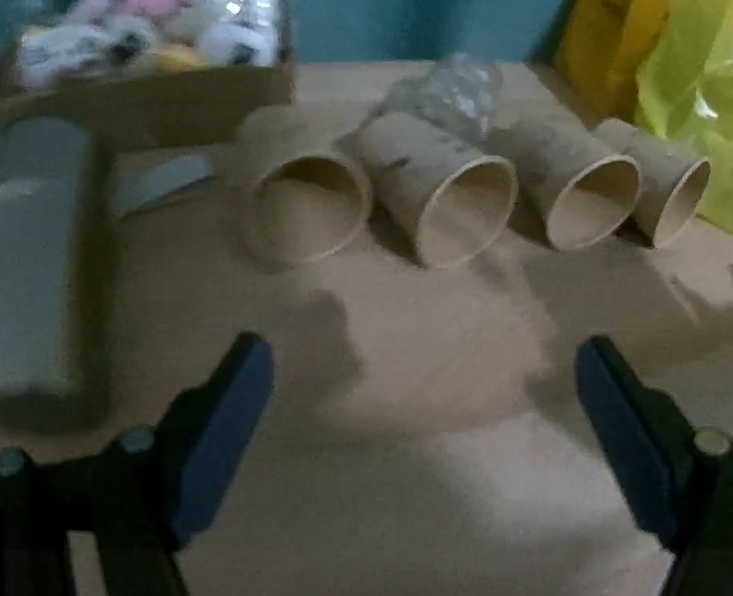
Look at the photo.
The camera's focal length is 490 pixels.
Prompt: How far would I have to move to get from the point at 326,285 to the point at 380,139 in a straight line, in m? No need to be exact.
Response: about 0.09 metres

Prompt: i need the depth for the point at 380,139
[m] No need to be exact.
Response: about 0.28 metres

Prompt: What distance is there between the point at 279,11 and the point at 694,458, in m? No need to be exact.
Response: about 0.37 metres

